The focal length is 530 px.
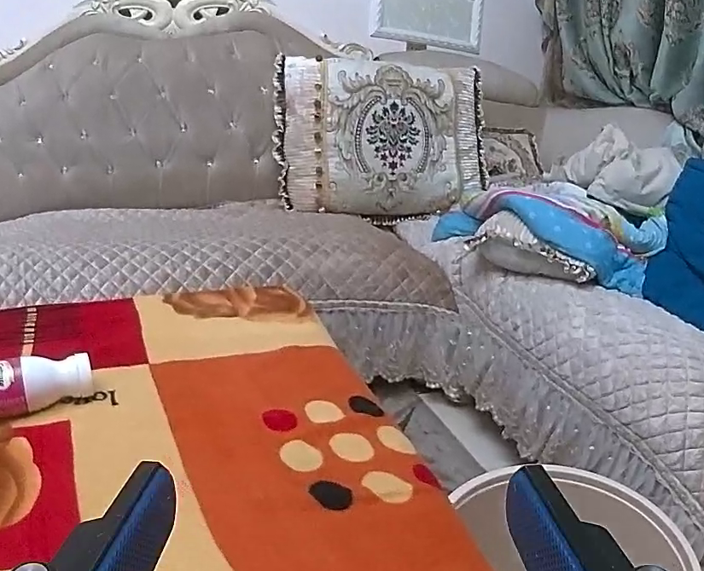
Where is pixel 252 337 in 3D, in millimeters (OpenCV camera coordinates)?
(-107, 55, 555)

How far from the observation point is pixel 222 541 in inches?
11.39

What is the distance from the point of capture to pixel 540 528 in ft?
0.30

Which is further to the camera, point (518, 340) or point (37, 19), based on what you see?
point (37, 19)

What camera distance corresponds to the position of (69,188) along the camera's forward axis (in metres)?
1.46

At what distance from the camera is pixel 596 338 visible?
91.6cm

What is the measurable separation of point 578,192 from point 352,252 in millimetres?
632

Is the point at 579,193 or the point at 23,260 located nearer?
the point at 23,260

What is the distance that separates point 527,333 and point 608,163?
1.938ft

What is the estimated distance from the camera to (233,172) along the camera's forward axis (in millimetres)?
1611

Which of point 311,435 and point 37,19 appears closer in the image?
point 311,435

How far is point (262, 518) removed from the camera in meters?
0.31

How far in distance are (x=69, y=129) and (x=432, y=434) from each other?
138.6 cm

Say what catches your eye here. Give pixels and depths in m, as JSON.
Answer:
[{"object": "patterned blanket", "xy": [263, 468], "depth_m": 0.360}, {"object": "pink-labelled bottle", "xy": [28, 387], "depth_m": 0.370}]

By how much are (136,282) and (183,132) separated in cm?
64.7

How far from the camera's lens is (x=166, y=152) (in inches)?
60.11

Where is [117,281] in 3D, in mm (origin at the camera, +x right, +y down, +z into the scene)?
(-513, -17, 1076)

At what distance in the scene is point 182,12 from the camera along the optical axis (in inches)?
62.67
